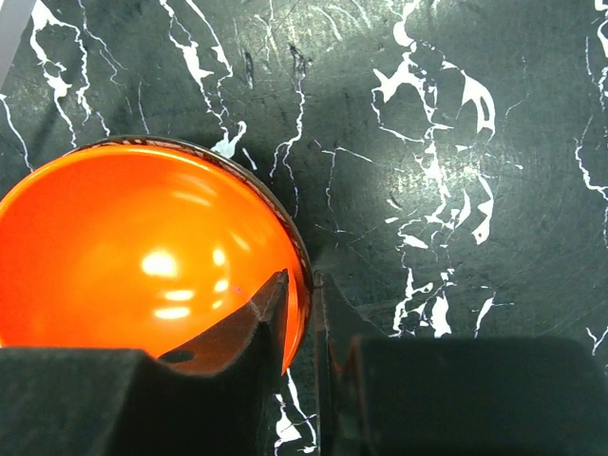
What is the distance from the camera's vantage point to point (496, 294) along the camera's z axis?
209 millimetres

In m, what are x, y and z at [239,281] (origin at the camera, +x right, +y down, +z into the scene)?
(-0.027, 0.023, 0.175)

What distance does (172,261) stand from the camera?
175mm

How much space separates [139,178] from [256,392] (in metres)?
0.104

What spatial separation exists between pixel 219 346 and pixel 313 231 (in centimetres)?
13.0

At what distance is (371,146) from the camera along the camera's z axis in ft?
0.622

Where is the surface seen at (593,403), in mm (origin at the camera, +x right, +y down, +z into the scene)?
(22, 13, 30)

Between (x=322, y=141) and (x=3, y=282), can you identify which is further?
(x=322, y=141)

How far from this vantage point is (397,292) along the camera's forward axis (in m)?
0.214

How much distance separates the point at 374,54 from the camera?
0.578 feet

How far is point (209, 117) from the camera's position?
19.2cm

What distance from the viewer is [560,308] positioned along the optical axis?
8.22 inches

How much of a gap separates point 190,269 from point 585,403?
162 mm

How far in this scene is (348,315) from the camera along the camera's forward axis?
0.098 metres

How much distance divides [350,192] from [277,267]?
0.058m

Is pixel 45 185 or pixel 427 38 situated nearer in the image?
pixel 45 185

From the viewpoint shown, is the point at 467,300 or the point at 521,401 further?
the point at 467,300
